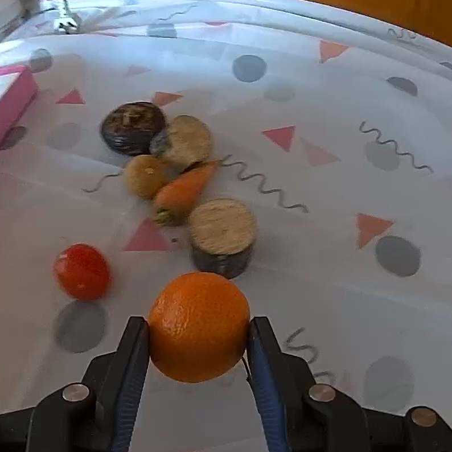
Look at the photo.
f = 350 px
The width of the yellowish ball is 2.8 cm.
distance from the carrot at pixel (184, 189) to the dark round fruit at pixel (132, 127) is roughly 6.5 cm
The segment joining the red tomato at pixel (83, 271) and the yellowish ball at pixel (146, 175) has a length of 7.1 cm.
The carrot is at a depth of 20.8 cm.
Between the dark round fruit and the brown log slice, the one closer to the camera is the brown log slice.
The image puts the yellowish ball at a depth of 21.1 cm.
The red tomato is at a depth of 17.6 cm.
